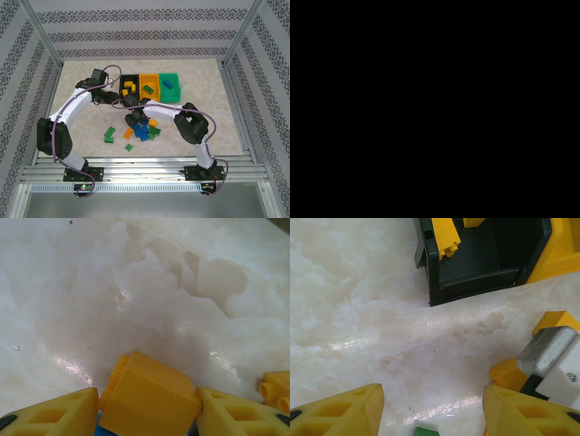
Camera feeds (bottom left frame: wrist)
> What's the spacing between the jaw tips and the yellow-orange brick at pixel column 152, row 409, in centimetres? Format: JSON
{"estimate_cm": 1.4}
